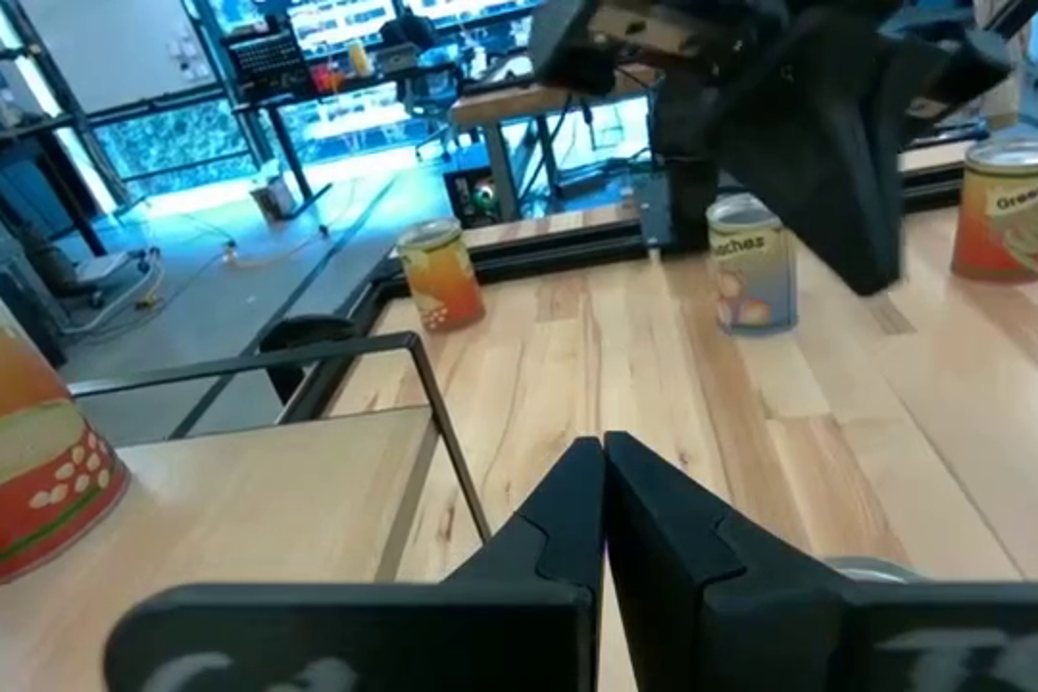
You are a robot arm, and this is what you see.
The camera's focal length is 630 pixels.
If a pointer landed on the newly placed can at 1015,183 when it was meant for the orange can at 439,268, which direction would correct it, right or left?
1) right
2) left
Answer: 2
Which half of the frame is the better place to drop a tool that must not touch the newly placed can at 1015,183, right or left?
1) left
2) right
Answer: 1
